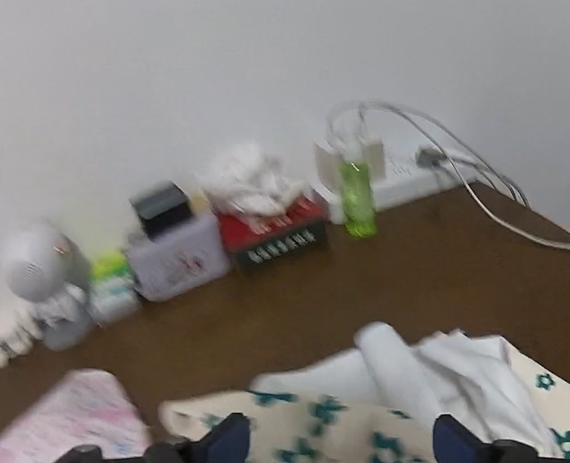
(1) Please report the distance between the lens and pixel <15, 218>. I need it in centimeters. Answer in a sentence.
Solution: Pixel <15, 218> lies at roughly 41.5 centimetres from the camera.
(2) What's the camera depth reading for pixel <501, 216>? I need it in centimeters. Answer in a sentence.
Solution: The z-distance from the camera to pixel <501, 216> is 41.0 centimetres.
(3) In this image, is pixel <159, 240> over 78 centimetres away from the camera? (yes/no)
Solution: No.
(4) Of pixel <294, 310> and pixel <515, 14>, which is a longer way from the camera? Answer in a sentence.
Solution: Checking pixel <294, 310> against pixel <515, 14>, the farther from the camera turns out to be pixel <515, 14>.
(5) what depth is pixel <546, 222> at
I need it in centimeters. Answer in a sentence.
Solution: Seen from the camera, pixel <546, 222> lies at a depth of 38.6 centimetres.
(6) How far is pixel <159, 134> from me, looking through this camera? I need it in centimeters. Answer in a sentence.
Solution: The depth at pixel <159, 134> is 44.2 centimetres.
